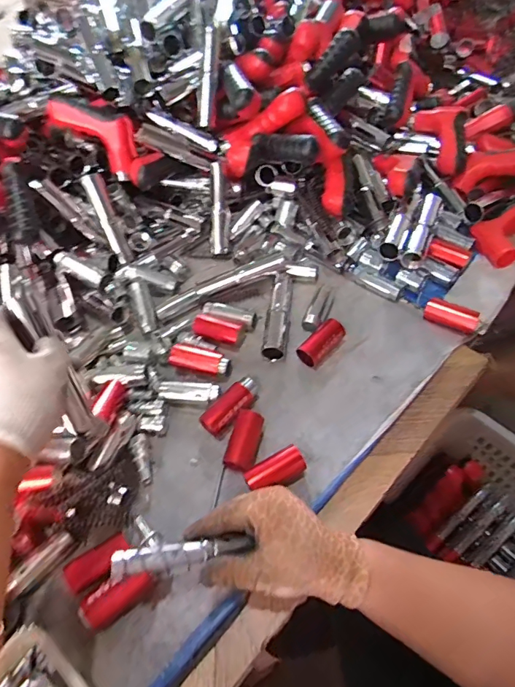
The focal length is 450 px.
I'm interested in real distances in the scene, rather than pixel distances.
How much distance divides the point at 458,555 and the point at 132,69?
0.951 meters

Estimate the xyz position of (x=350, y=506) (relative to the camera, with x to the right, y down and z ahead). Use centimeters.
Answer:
(9.4, 16.5, 45.8)

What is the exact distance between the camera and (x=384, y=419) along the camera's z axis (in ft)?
1.657

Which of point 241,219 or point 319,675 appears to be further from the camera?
point 319,675

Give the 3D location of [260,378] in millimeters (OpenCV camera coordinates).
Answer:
(4, 42, 549)

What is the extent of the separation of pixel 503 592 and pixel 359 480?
0.494ft

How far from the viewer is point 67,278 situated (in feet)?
2.026

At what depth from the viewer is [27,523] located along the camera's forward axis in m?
0.434

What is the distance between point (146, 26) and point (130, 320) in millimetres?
400

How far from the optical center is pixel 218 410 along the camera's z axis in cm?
49.9

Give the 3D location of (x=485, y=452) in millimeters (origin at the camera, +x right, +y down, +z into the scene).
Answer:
(424, 203, 842)

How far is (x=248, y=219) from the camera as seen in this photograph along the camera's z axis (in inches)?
26.64

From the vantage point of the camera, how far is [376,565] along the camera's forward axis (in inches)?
14.60

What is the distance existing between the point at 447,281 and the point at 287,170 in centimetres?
27.9

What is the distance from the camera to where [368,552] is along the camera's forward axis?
380 mm

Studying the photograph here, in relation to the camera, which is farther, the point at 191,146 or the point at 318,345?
the point at 191,146

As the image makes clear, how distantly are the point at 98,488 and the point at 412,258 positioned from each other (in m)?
0.459

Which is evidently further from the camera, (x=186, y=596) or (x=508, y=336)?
(x=508, y=336)

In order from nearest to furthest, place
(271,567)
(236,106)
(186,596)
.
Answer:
(271,567), (186,596), (236,106)

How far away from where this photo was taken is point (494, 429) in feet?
2.584

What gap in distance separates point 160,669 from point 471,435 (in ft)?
2.206

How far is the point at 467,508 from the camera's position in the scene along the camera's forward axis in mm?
854

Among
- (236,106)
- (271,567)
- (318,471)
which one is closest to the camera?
(271,567)
